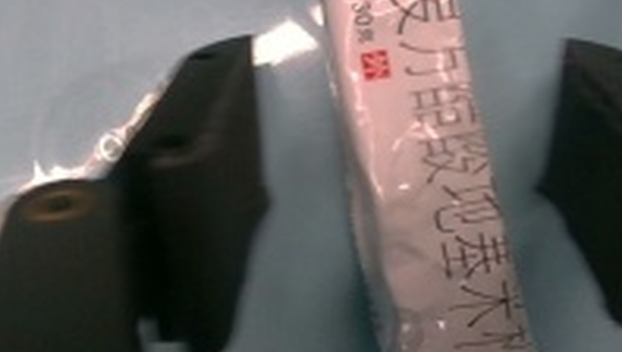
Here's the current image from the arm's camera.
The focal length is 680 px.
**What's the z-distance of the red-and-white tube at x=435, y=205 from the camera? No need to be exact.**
Maybe 9 centimeters.

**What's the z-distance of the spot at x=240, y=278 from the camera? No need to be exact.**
Maybe 8 centimeters.

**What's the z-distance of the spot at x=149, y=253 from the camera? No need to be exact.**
Maybe 8 centimeters.

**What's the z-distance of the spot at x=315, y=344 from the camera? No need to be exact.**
Maybe 11 centimeters.

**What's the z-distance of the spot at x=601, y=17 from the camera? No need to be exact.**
Maybe 11 centimeters.

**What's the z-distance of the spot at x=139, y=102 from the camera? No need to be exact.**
Maybe 11 centimeters.

